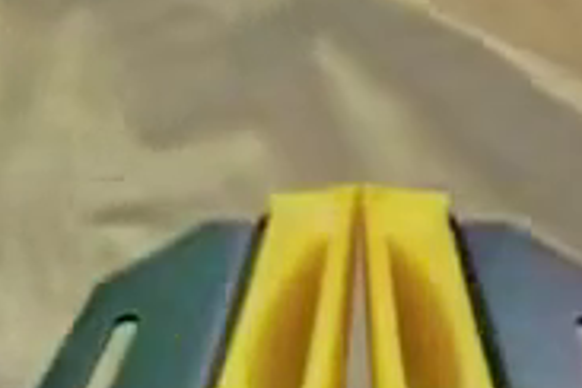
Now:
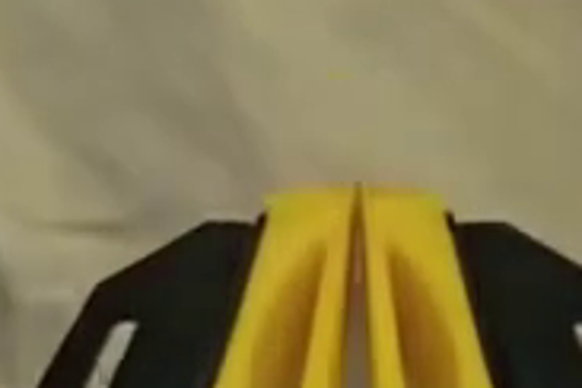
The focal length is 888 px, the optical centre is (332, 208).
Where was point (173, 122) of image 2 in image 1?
[19, 271]
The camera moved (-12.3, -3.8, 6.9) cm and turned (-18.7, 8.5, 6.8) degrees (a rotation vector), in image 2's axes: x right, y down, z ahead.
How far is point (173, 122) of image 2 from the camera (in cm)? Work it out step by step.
Match in image 1: (19, 271)
Lens distortion: too large to triangulate
Estimated depth ~ 21.9 cm
